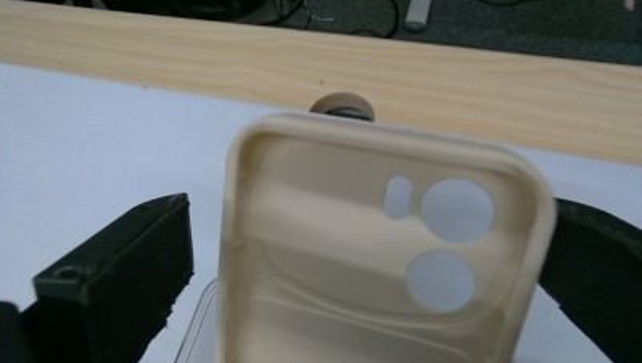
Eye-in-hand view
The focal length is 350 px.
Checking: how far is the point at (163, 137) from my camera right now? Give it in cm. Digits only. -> 24.3
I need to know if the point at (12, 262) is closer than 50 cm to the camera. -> Yes.
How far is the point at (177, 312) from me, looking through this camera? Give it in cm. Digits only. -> 19.2
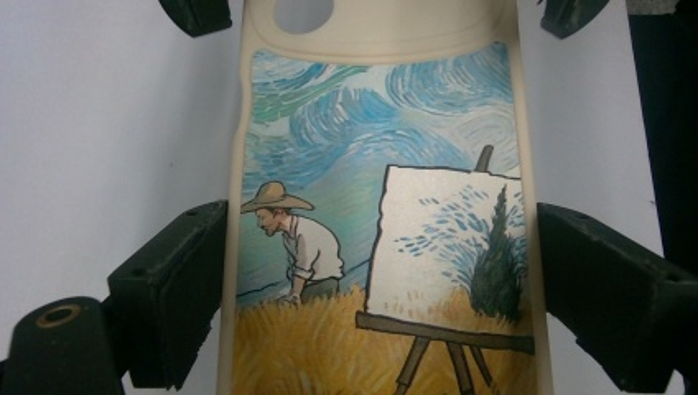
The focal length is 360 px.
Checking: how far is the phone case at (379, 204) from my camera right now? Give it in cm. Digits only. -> 7.9
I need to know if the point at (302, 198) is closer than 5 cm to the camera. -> No.
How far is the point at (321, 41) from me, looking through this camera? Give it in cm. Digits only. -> 8.9
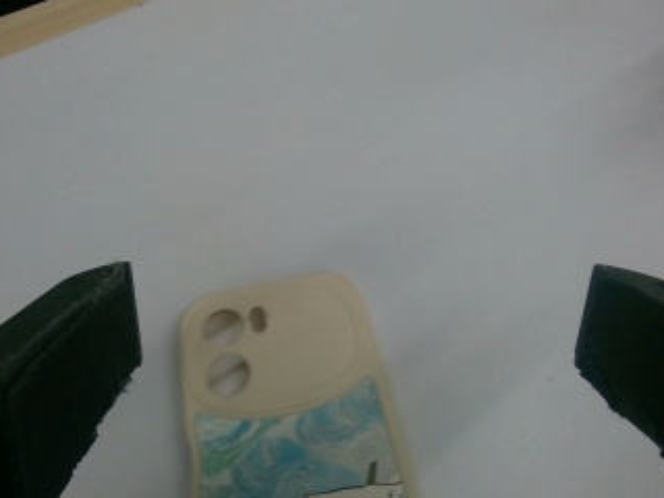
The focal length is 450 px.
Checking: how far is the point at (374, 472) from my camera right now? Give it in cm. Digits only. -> 17.0
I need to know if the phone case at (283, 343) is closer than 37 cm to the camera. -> Yes.
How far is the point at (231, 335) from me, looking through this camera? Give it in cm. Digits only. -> 20.0
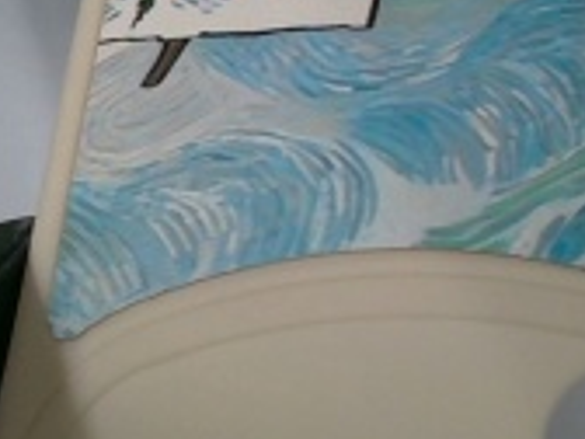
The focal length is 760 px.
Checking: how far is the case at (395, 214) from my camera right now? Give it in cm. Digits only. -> 6.9
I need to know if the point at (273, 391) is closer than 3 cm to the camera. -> No.
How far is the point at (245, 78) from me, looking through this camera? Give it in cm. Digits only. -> 7.7
